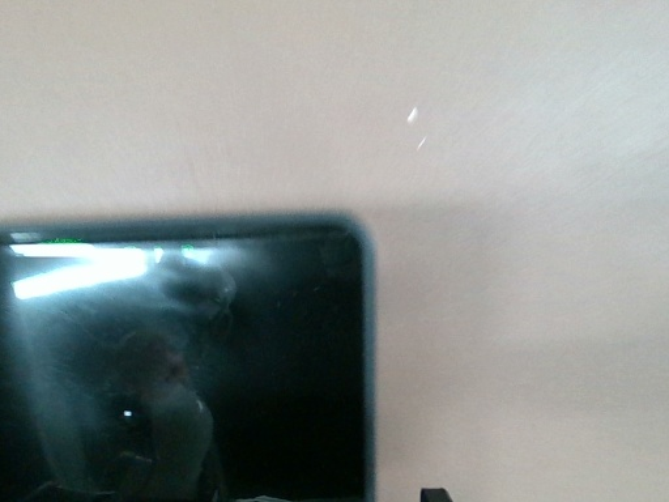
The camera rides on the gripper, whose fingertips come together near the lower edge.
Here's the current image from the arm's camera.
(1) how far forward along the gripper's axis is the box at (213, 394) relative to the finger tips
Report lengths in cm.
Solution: 12.2 centimeters or so.
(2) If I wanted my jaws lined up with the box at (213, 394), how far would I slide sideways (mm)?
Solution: I'd say 40 millimeters to the left.
